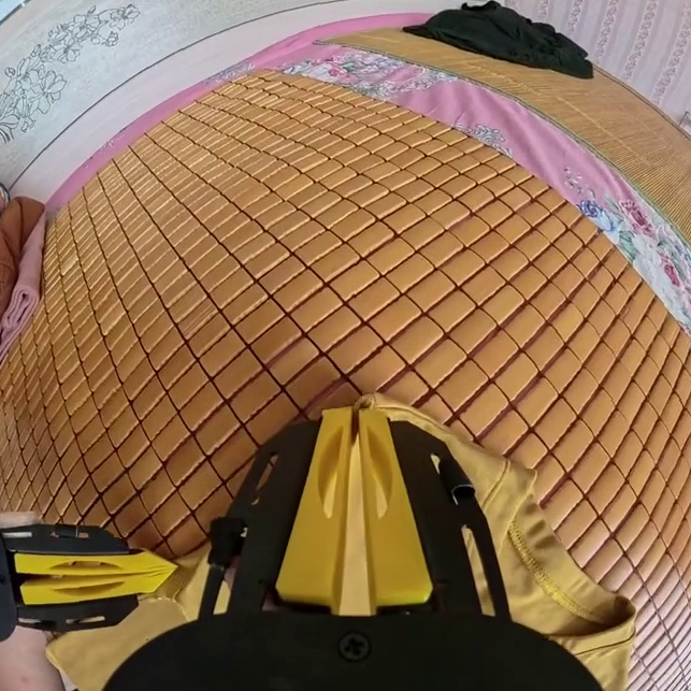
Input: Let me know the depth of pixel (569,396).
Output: around 18.7 centimetres
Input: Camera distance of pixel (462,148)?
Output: around 29.7 centimetres
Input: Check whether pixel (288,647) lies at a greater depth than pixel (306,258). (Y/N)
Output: N
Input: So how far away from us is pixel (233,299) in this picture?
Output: around 24.7 centimetres
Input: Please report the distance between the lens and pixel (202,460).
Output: around 19.8 centimetres
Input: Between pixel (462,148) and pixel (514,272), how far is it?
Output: around 17.8 centimetres
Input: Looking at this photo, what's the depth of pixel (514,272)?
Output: around 22.9 centimetres
